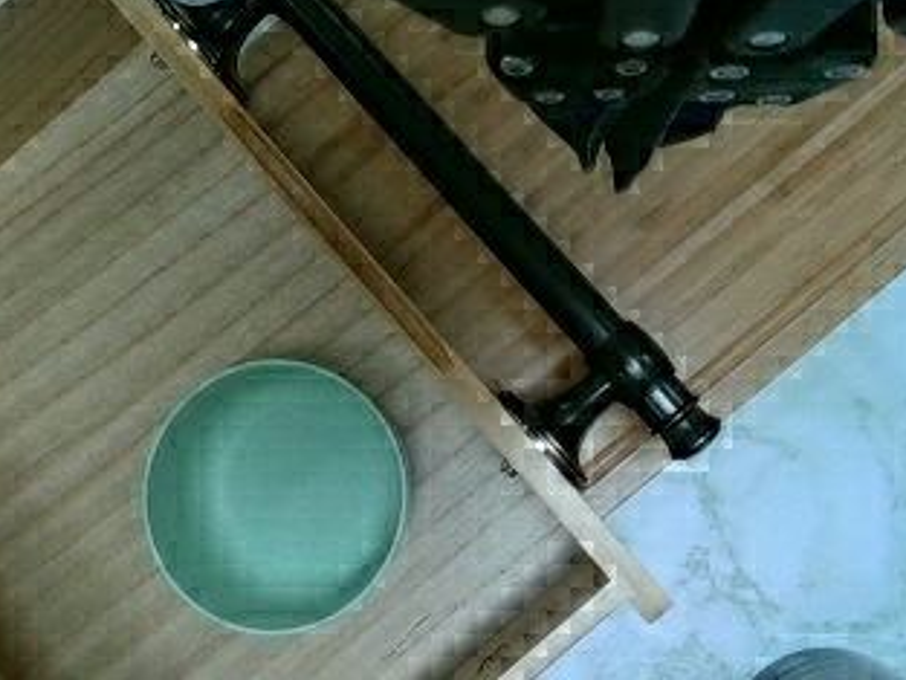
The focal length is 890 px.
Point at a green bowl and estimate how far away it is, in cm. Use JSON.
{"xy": [276, 467], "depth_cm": 42.1}
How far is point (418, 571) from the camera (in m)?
0.418
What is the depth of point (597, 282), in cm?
43.5
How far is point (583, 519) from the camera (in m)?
0.325
